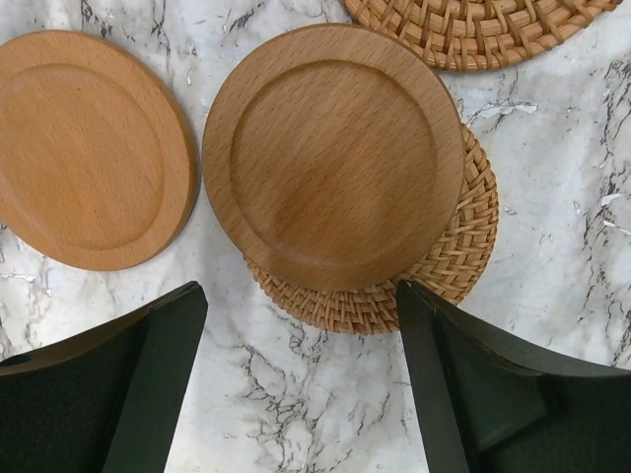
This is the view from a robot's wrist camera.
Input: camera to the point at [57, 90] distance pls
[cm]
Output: 13.8
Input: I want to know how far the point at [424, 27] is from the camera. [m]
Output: 0.123
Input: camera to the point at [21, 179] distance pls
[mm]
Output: 150
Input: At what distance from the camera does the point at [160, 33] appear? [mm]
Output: 135
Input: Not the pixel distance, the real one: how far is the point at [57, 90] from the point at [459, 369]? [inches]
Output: 6.3
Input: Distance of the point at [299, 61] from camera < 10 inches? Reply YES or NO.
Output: YES.
